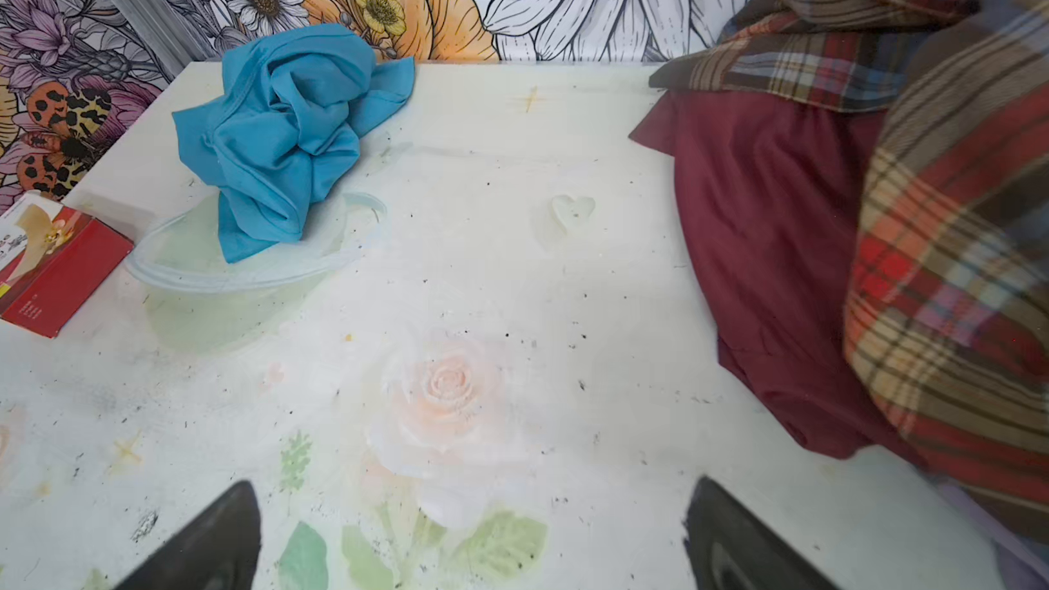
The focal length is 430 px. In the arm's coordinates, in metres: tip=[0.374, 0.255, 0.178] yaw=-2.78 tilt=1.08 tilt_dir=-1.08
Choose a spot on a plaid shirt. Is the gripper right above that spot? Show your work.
Plaid shirt: pixel (970, 182)
Spot straight below the gripper: (542, 542)
Error right in the picture ≈ 0.168 m
Error up in the picture ≈ 0.090 m
Picture right, in the arm's axes = (cos(yaw), sin(yaw)) = (cos(-2.78), sin(-2.78)) = (-0.935, -0.354)
Picture up, in the arm's axes = (-sin(yaw), cos(yaw)) = (0.354, -0.935)
Move = error right × picture right + error up × picture up = 0.168 × (-0.935, -0.354) + 0.090 × (0.354, -0.935) = (-0.125, -0.144) m
Goal = tip + move = (0.374, 0.255) + (-0.125, -0.144) = (0.249, 0.111) m
Distance to move = √((-0.125)² + (-0.144)²) = 0.191 m
Lined up (within 0.02 m)? 0.191 ≥ 0.02, so no
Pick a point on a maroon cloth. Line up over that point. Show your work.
Maroon cloth: pixel (770, 261)
Spot straight below the gripper: (542, 542)
Error right in the picture ≈ 0.149 m
Error up in the picture ≈ 0.126 m
Picture right, in the arm's axes = (cos(yaw), sin(yaw)) = (cos(-2.78), sin(-2.78)) = (-0.935, -0.354)
Picture up, in the arm's axes = (-sin(yaw), cos(yaw)) = (0.354, -0.935)
Move = error right × picture right + error up × picture up = 0.149 × (-0.935, -0.354) + 0.126 × (0.354, -0.935) = (-0.095, -0.171) m
Goal = tip + move = (0.374, 0.255) + (-0.095, -0.171) = (0.279, 0.084) m
Distance to move = √((-0.095)² + (-0.171)²) = 0.196 m
Lined up before moving (within 0.02 m)? 0.196 ≥ 0.02, so no
